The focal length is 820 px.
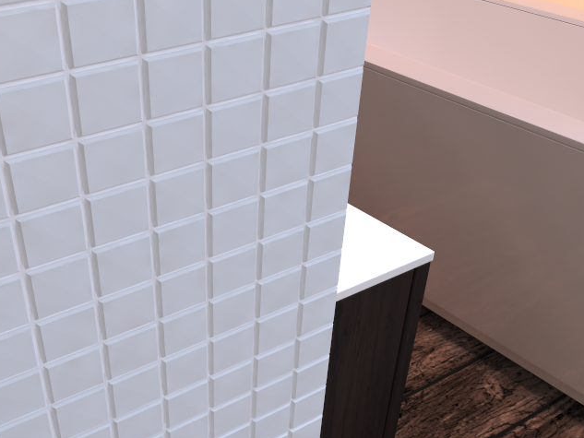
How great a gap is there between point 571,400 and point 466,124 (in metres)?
0.71

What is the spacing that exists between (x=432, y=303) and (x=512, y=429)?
0.43 m

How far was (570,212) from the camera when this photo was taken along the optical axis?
166 centimetres

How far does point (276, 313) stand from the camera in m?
0.31

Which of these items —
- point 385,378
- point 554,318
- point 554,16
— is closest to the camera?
point 385,378

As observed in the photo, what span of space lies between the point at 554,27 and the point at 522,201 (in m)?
0.84

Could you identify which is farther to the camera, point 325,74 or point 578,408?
point 578,408

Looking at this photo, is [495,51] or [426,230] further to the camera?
[495,51]

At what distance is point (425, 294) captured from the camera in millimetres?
2126

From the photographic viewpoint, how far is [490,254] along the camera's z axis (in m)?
1.87

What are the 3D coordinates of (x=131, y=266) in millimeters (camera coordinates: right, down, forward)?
(-49, 15, 246)

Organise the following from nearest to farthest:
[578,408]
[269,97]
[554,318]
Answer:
1. [269,97]
2. [554,318]
3. [578,408]

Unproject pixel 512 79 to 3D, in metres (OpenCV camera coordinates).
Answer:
(0.65, -0.41, 2.52)

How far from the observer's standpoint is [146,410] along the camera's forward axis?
0.29 m

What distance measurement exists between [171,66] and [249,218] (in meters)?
0.07

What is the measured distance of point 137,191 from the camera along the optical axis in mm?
234

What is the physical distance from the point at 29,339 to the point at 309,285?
112 millimetres

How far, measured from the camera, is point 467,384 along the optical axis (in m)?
1.99

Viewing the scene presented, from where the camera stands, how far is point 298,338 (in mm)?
324

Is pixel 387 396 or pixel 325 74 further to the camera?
pixel 387 396

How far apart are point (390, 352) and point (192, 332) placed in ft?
2.06

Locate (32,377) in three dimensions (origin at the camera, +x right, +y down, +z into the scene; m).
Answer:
(-0.08, 0.05, 0.24)

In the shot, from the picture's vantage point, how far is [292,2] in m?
0.24
